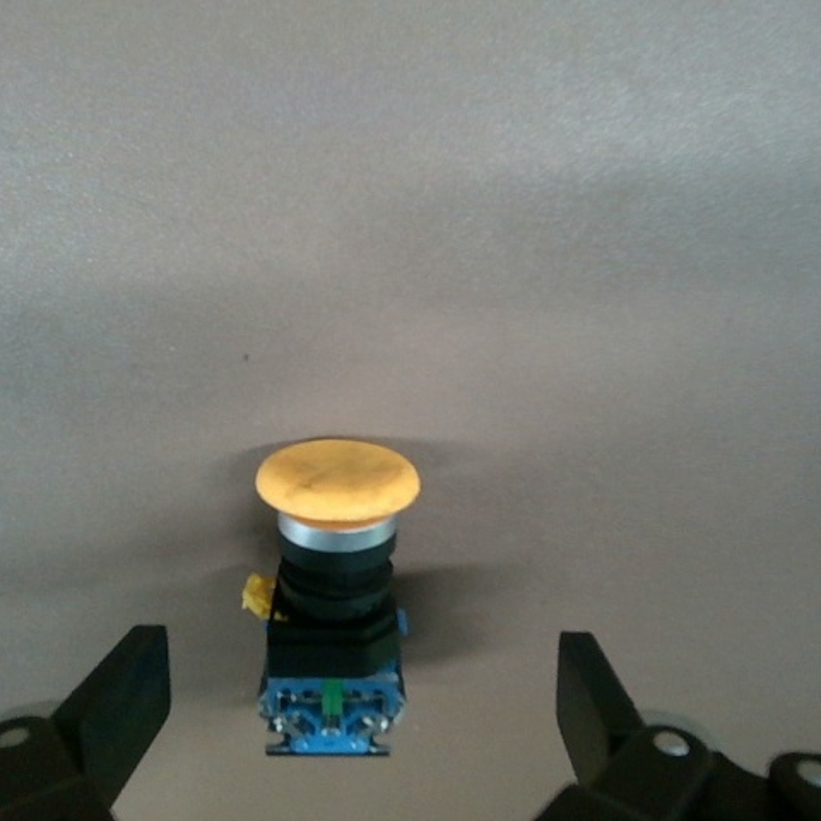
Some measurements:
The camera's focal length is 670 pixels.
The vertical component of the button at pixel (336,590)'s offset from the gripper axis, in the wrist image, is 22 millimeters up.
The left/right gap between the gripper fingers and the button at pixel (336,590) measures 6 millimeters left.
